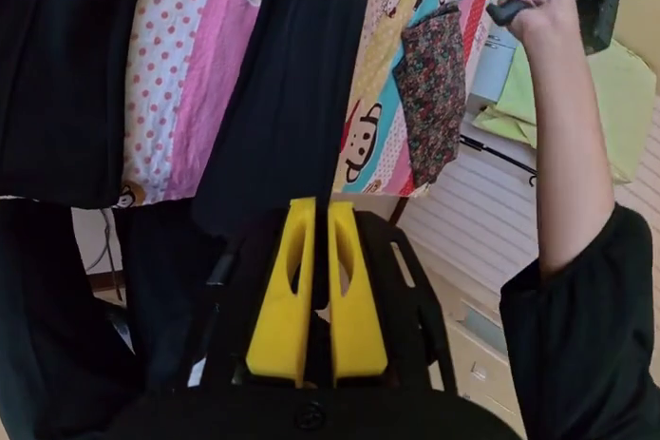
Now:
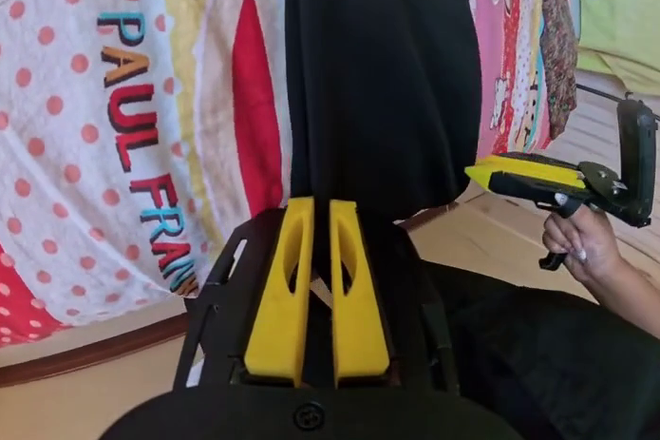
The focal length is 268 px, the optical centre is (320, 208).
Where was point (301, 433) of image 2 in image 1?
on the gripper
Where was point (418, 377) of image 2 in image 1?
on the gripper
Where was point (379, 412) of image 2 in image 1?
on the gripper
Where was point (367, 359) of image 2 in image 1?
on the gripper
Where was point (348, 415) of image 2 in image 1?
on the gripper
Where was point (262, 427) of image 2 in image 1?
on the gripper
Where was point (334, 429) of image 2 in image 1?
on the gripper
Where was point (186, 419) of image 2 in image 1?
on the gripper
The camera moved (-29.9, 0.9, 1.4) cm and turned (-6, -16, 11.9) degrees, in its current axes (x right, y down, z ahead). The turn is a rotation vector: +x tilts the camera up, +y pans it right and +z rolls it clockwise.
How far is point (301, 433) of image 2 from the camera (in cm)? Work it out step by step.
Match in image 1: it moves with the camera, so can't triangulate
Depth ≈ 4.3 cm
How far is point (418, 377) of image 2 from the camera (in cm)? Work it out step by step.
Match in image 1: it moves with the camera, so can't triangulate
Depth ≈ 5.7 cm
